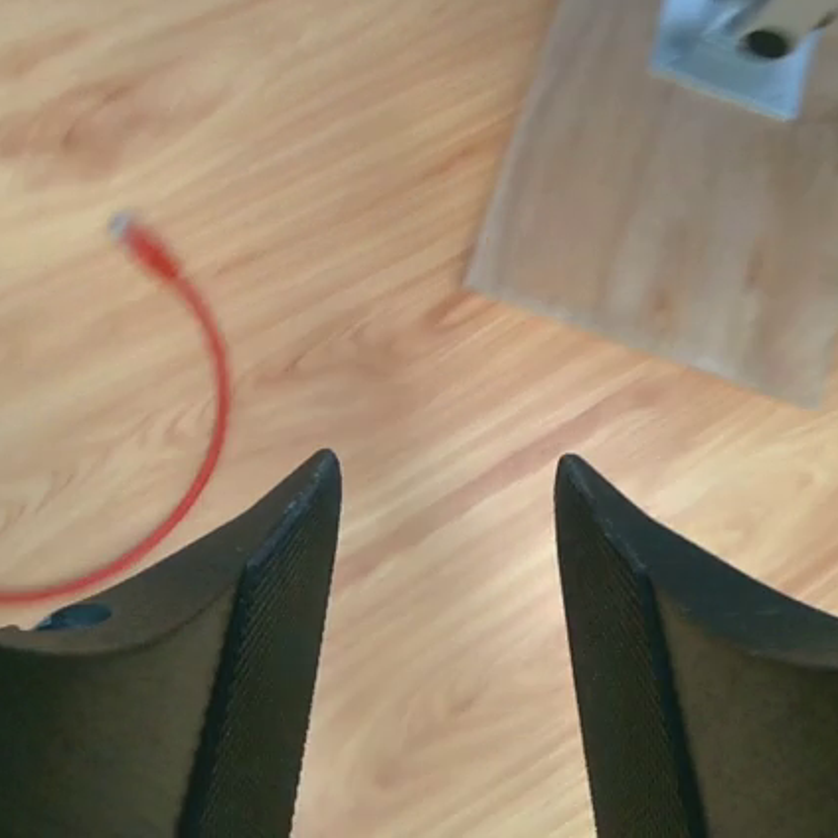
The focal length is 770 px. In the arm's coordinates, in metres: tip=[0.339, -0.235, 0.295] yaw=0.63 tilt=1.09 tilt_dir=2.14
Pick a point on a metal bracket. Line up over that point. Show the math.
Metal bracket: pixel (736, 38)
Where the gripper would land: (389, 521)
Gap right in the image ≈ 0.193 m
Gap up in the image ≈ 0.276 m
Image right, in the arm's axes = (cos(yaw), sin(yaw)) = (cos(0.63), sin(0.63)) = (0.808, 0.589)
Image up, in the arm's axes = (-sin(yaw), cos(yaw)) = (-0.589, 0.808)
Move = gap right · image right + gap up · image up = 0.193 · (0.808, 0.589) + 0.276 · (-0.589, 0.808) = (-0.007, 0.337) m
Goal = tip + move = (0.339, -0.235) + (-0.007, 0.337) = (0.332, 0.102) m
Distance to move = √((-0.007)² + 0.337²) = 0.337 m
Lined up before the move (within 0.02 m)? 0.337 ≥ 0.02, so no
